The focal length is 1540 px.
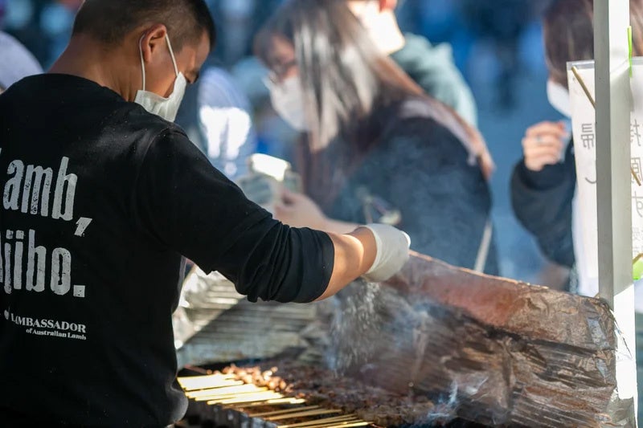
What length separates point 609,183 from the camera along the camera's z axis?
4.21 meters

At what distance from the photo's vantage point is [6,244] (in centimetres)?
397

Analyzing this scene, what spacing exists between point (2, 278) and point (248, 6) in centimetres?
631

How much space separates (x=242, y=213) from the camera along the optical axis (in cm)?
364

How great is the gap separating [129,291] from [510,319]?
154cm

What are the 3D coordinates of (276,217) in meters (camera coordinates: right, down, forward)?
(-0.26, 0.02, 9.01)

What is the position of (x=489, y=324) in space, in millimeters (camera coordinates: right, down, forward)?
(554, 365, 5074)

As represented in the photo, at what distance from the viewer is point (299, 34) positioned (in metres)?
9.78

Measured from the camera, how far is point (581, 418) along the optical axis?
451 cm

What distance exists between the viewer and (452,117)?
28.5 feet

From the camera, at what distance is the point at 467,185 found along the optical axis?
338 inches

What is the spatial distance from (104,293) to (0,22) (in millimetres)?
7289

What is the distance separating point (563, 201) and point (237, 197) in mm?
4455

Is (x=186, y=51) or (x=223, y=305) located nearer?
(x=186, y=51)

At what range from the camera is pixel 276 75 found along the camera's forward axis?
10.0 meters

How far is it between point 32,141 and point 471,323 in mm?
1883

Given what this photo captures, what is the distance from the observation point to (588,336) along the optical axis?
14.6 ft

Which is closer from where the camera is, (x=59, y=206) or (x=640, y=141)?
(x=59, y=206)

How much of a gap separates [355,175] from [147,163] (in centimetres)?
586

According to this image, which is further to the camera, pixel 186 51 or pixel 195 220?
pixel 186 51

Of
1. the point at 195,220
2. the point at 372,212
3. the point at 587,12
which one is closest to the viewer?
the point at 195,220

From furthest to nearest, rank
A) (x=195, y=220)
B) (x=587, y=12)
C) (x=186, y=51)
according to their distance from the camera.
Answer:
(x=587, y=12) > (x=186, y=51) > (x=195, y=220)

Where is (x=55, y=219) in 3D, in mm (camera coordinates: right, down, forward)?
(-658, 14, 3822)
